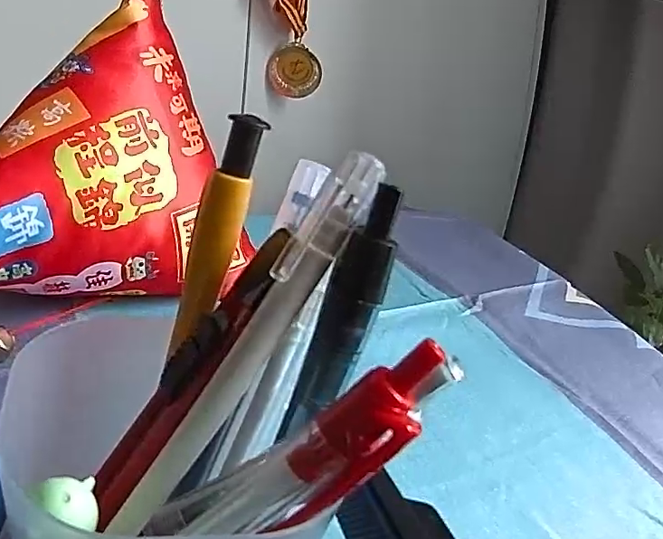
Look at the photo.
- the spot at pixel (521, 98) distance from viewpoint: 878 mm.
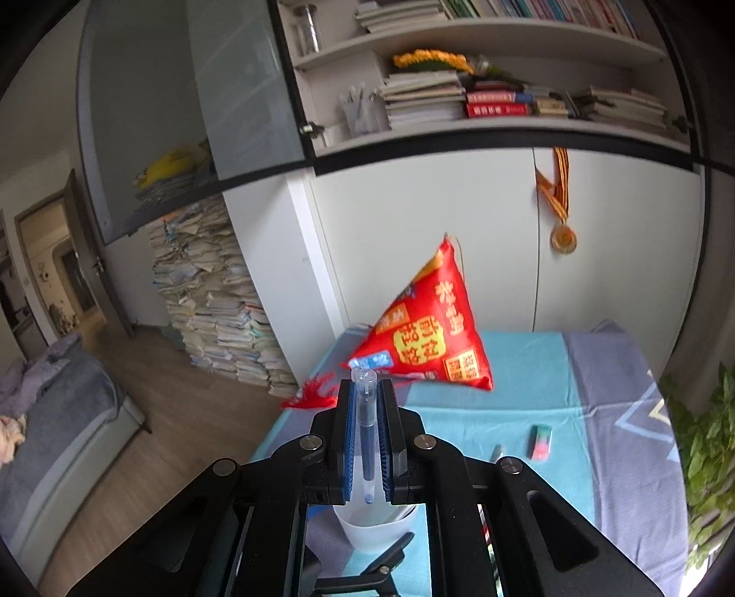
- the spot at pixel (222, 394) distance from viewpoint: 1253 mm.
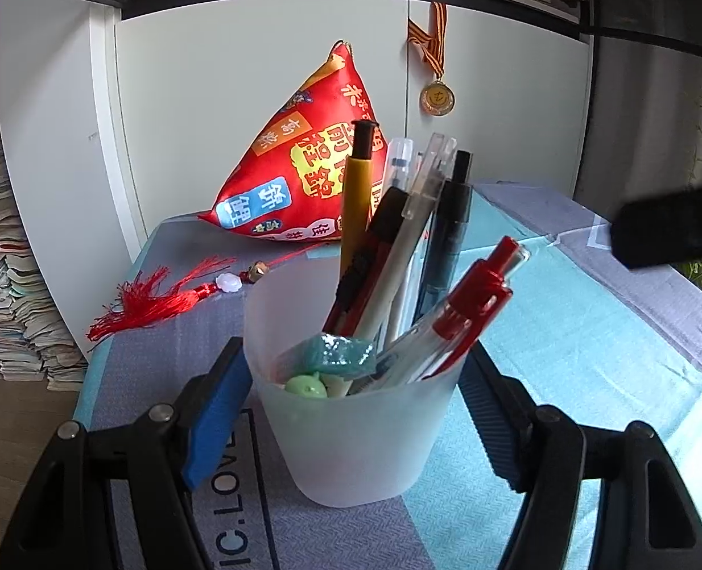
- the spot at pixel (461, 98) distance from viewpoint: 588 mm.
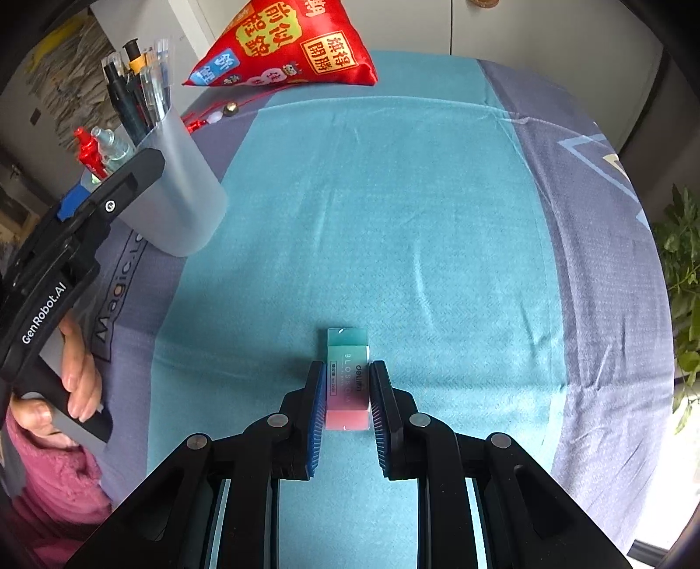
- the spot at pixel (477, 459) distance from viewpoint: 61 mm.
